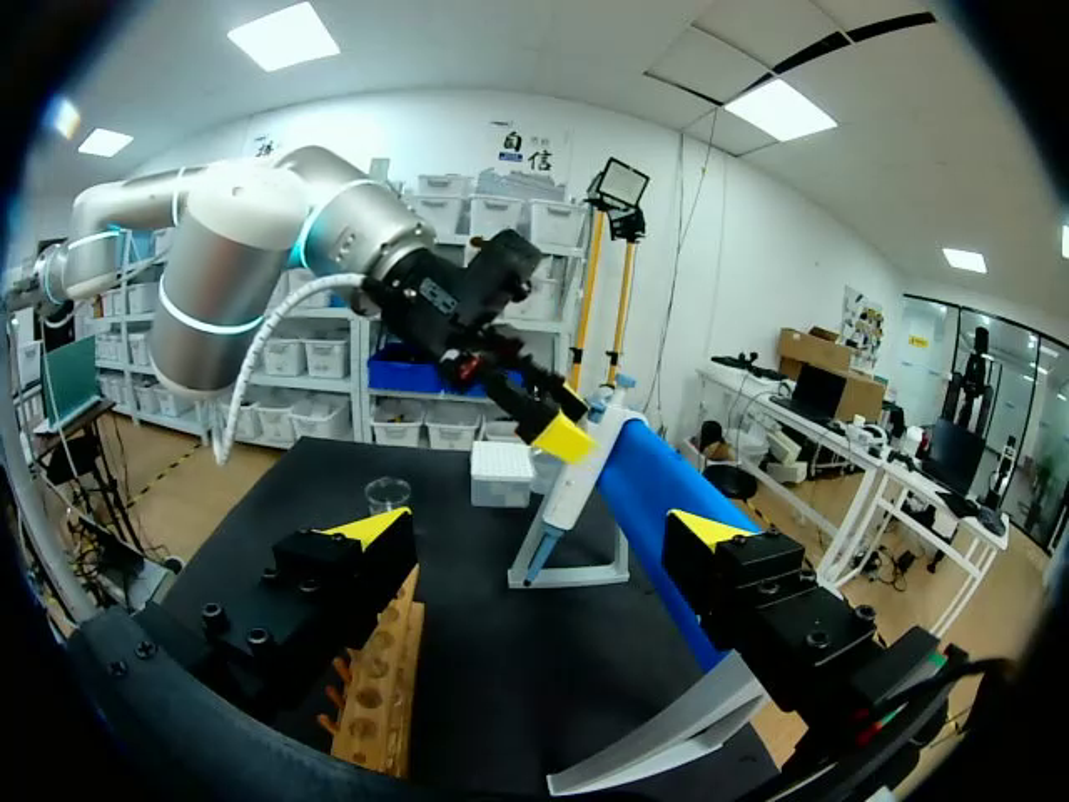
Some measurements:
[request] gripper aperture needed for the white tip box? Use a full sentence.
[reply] Width-wise, the white tip box comes in at 10.6 centimetres.
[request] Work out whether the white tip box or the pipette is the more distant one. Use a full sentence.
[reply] Of the two, the white tip box and the pipette, the farther is the white tip box.
